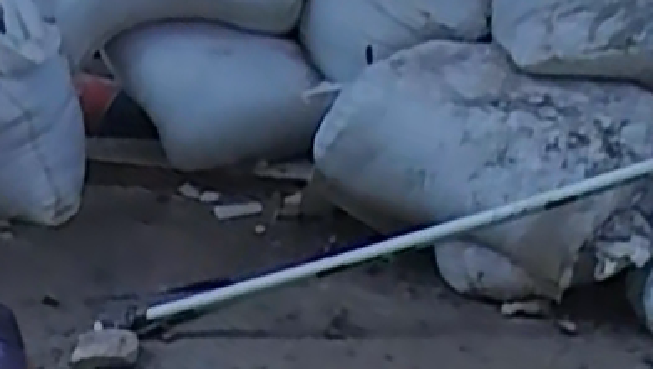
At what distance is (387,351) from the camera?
1445mm

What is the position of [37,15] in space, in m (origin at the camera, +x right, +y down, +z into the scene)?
(-0.492, -0.287, 1.871)

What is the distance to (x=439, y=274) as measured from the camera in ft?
5.250

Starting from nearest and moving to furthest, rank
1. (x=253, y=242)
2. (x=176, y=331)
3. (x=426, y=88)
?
(x=176, y=331), (x=426, y=88), (x=253, y=242)

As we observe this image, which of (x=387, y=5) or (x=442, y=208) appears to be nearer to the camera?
(x=442, y=208)

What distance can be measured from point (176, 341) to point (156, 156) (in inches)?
24.00

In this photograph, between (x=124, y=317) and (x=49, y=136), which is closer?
(x=124, y=317)

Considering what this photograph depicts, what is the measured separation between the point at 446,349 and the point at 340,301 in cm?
21.1

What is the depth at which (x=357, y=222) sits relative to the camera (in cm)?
179.0

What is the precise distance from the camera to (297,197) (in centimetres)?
189.4

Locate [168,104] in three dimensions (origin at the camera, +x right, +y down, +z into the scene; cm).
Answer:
(-29.5, -14.8, 205.8)

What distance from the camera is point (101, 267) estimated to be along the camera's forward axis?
5.847 ft

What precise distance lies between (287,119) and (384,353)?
0.540 m

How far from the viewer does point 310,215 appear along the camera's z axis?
1869mm

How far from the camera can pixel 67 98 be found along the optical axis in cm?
186.4

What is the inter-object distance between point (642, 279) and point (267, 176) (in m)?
0.719

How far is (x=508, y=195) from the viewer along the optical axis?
1.468 meters

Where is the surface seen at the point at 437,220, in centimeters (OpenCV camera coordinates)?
(15.1, 4.9, 151.5)

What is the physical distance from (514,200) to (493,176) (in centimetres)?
5.1

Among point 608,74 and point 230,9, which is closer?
point 608,74

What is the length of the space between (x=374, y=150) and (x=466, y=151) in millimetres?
144

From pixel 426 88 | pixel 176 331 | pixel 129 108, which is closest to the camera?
pixel 176 331

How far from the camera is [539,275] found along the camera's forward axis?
1493 mm
